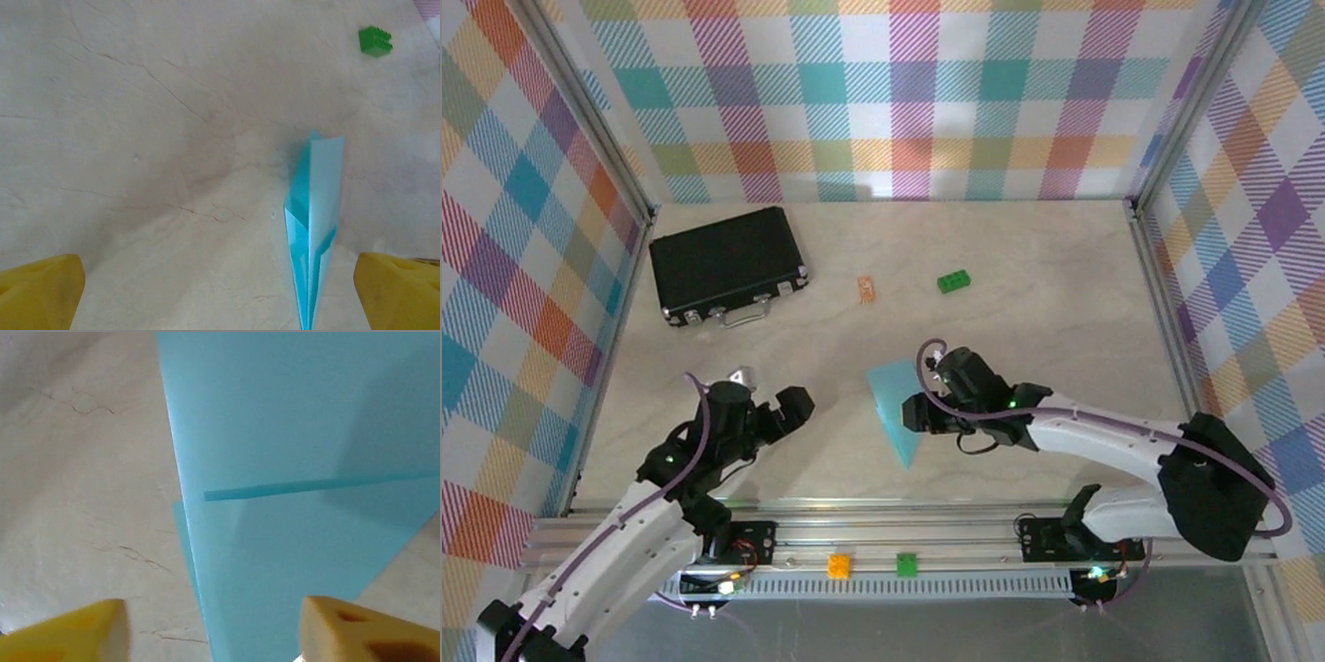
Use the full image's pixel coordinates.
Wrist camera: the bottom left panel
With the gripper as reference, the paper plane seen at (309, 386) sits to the right.
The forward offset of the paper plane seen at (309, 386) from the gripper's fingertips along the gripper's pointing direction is 7.0 centimeters.
